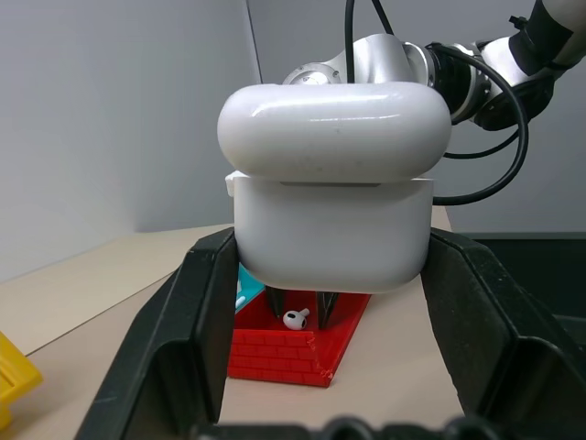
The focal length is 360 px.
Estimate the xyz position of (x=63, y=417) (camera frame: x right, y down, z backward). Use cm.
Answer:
(-14.2, 12.2, -22.0)

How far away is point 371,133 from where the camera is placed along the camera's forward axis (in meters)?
0.07

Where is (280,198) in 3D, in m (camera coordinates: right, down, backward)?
(-0.003, -0.005, -0.085)

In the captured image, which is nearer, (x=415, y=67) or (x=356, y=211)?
(x=356, y=211)

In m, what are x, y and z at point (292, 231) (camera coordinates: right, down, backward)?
(0.000, 0.003, -0.087)

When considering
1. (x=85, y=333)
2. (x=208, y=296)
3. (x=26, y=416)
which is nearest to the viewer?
(x=208, y=296)

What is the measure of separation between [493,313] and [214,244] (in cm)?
5.8

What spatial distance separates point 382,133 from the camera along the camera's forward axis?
0.07m

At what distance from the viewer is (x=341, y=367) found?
0.22 metres

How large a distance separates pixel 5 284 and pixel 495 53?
2.697 ft

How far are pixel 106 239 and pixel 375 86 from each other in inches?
36.29

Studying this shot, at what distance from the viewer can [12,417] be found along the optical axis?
23.3 centimetres

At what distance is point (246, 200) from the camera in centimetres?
8.6

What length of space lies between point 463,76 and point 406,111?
278mm

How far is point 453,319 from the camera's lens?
74mm

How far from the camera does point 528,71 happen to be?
0.30 m

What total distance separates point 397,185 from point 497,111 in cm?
29.7

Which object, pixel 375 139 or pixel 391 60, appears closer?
pixel 375 139

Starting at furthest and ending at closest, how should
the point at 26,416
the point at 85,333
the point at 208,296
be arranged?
the point at 85,333 > the point at 26,416 > the point at 208,296

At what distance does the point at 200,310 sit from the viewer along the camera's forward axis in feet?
0.21

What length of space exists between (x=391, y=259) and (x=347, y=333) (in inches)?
7.06

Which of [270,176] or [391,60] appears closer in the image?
[270,176]

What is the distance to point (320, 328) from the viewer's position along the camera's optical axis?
0.866ft
